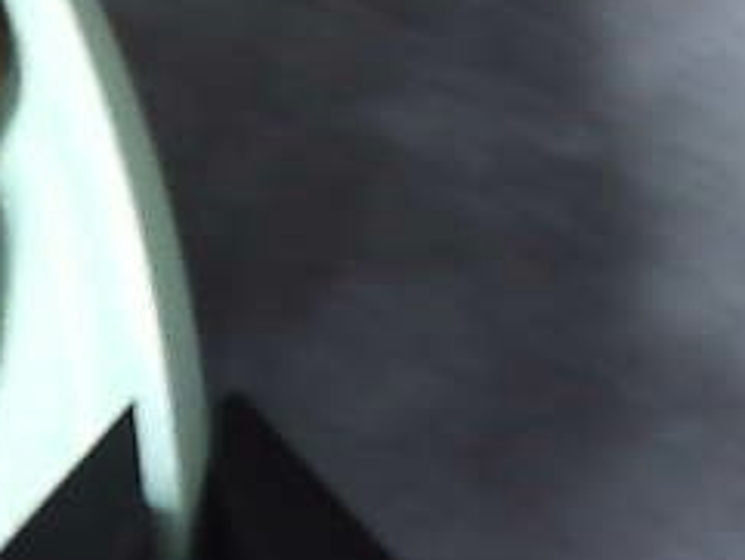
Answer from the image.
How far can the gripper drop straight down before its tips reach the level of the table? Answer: 40 millimetres
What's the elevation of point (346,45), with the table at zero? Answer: 0 millimetres
